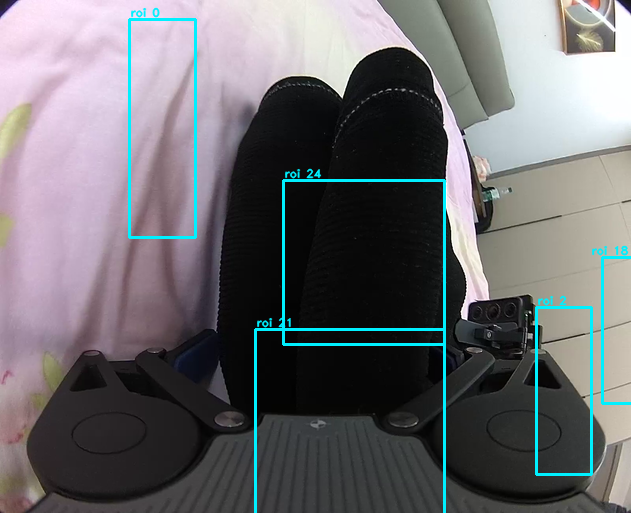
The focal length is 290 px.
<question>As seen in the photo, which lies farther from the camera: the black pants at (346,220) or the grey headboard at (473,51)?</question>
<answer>The grey headboard is farther.</answer>
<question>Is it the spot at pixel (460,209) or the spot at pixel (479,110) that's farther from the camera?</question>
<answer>the spot at pixel (479,110)</answer>
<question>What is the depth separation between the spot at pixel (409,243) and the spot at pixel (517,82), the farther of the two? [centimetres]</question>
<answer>Approximately 102.1 centimeters.</answer>
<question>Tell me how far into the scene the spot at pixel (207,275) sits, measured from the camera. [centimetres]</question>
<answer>Roughly 15.0 centimeters.</answer>
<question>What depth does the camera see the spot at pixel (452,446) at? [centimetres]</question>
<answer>4.8 centimeters or so.</answer>
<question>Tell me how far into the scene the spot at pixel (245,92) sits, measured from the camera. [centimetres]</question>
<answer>It's about 18.8 centimeters away.</answer>
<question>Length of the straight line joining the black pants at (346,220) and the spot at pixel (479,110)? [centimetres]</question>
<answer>It's about 152.3 centimeters.</answer>
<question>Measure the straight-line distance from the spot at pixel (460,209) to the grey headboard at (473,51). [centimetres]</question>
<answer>It's about 74.4 centimeters.</answer>
